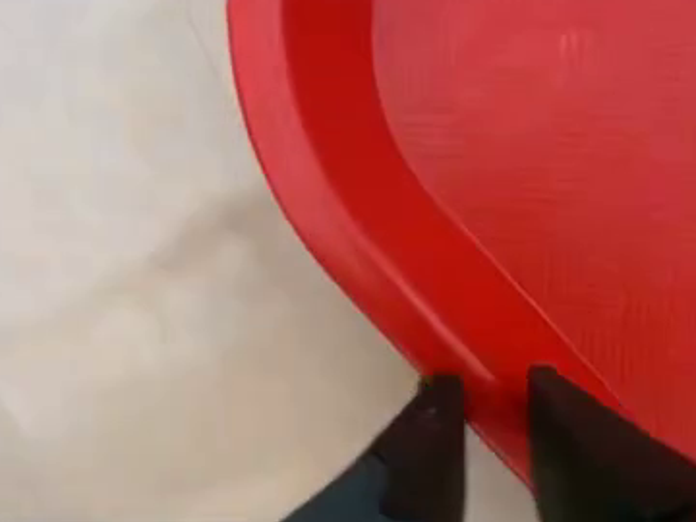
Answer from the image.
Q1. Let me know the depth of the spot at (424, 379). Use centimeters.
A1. approx. 10.7 cm

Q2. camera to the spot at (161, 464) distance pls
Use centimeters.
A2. approx. 13.5 cm

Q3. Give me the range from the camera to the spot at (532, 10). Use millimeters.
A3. approx. 116 mm

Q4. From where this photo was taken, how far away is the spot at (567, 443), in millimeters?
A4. approx. 75 mm

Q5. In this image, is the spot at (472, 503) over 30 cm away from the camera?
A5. no

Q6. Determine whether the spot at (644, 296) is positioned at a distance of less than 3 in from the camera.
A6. no

